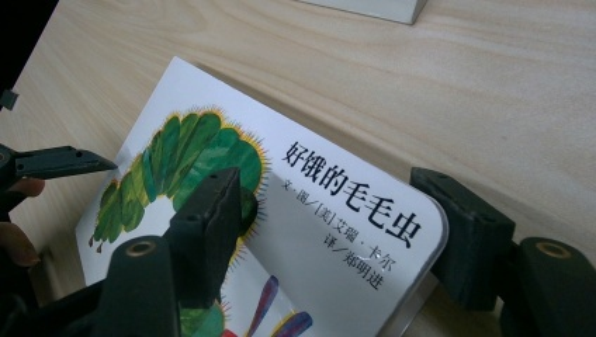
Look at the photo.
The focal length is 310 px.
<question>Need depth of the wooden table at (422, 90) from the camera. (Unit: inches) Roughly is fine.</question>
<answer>Around 5 inches</answer>
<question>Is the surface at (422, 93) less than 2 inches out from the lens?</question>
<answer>No</answer>
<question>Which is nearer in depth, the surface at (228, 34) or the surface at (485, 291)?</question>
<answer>The surface at (485, 291)</answer>
